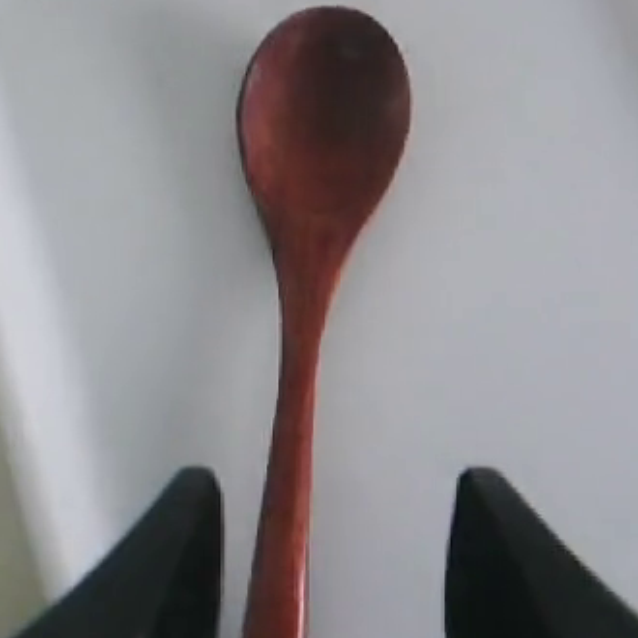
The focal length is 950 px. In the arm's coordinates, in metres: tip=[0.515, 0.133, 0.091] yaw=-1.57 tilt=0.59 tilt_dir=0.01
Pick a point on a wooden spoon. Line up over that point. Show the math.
Wooden spoon: at (323, 115)
Where the gripper would land: (337, 524)
Gap right in the picture: about -0.006 m
Gap up in the picture: about 0.093 m
Picture right, in the arm's axes = (cos(yaw), sin(yaw)) = (cos(-1.57), sin(-1.57)) = (0.001, -1.000)
Picture up, in the arm's axes = (-sin(yaw), cos(yaw)) = (1.000, 0.001)
Move = gap right * picture right + gap up * picture up = -0.006 * (0.001, -1.000) + 0.093 * (1.000, 0.001) = (0.093, 0.006) m
New position = tip + move = (0.515, 0.133) + (0.093, 0.006) = (0.608, 0.139) m
Distance to move = sqrt(0.093^2 + 0.006^2) = 0.093 m
Lined up before moving (within 0.02 m)? 0.093 >= 0.02, so no
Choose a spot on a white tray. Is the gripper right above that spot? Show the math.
White tray: at (604, 302)
Where the gripper would land: (337, 524)
Gap right in the picture: about 0.063 m
Gap up in the picture: about 0.054 m
Picture right, in the arm's axes = (cos(yaw), sin(yaw)) = (cos(-1.57), sin(-1.57)) = (0.001, -1.000)
Picture up, in the arm's axes = (-sin(yaw), cos(yaw)) = (1.000, 0.001)
Move = gap right * picture right + gap up * picture up = 0.063 * (0.001, -1.000) + 0.054 * (1.000, 0.001) = (0.054, -0.063) m
New position = tip + move = (0.515, 0.133) + (0.054, -0.063) = (0.569, 0.070) m
Distance to move = sqrt(0.054^2 + (-0.063)^2) = 0.083 m
Lined up (within 0.02 m)? 0.083 >= 0.02, so no
